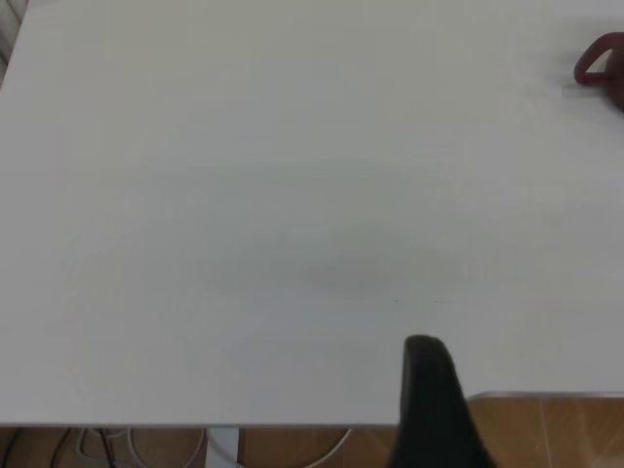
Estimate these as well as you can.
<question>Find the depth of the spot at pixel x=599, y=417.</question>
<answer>144.1 cm</answer>
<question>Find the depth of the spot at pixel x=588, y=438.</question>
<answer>141.9 cm</answer>
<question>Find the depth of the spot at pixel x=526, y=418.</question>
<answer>144.5 cm</answer>
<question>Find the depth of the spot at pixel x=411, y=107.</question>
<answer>58.1 cm</answer>
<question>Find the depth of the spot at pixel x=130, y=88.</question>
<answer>59.5 cm</answer>
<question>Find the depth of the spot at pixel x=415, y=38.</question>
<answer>62.0 cm</answer>
